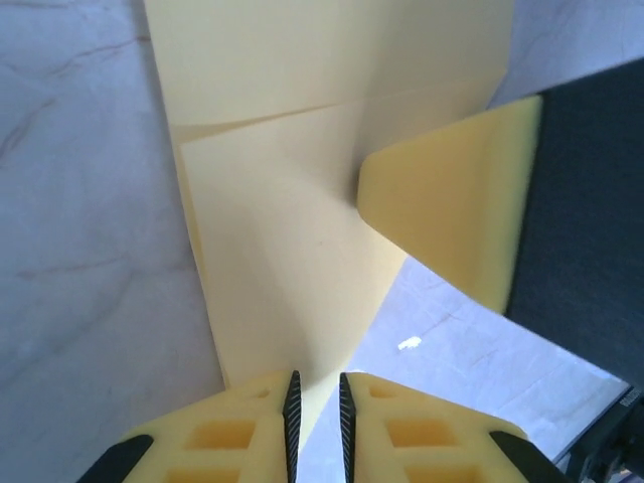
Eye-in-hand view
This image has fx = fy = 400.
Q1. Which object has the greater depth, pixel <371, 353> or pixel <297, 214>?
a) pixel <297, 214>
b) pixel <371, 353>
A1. b)

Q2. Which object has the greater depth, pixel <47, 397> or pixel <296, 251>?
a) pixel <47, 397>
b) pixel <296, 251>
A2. b)

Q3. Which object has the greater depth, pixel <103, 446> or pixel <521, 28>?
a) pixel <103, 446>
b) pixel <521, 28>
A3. b)

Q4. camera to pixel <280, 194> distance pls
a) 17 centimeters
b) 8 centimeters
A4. b)

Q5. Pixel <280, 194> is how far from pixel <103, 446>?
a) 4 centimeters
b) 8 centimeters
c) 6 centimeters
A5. c)

